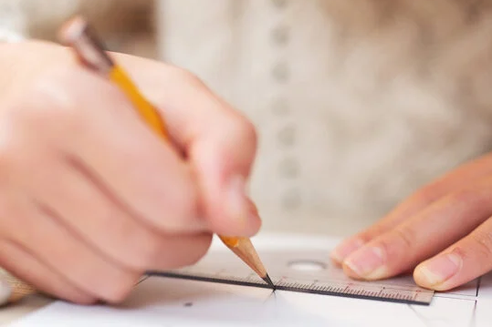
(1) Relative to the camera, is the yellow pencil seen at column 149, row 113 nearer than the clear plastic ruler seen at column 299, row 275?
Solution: yes
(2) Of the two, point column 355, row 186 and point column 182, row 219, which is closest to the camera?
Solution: point column 182, row 219
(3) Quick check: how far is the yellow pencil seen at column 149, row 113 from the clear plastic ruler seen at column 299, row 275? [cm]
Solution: roughly 10.4 cm
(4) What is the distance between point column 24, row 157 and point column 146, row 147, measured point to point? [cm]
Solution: roughly 4.2 cm
